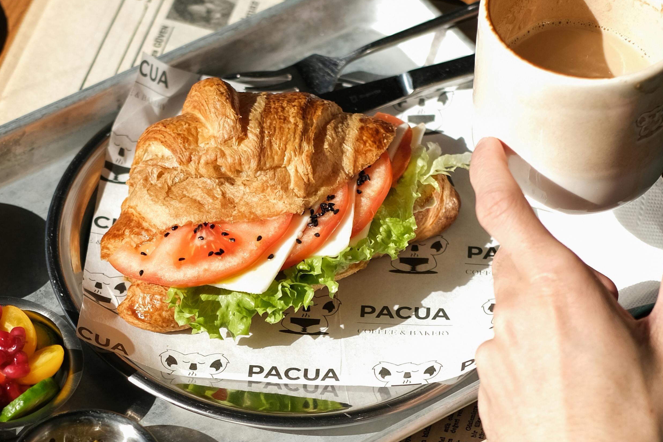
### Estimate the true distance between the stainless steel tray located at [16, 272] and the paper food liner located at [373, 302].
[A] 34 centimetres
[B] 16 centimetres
B

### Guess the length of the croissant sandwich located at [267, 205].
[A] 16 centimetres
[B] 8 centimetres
A

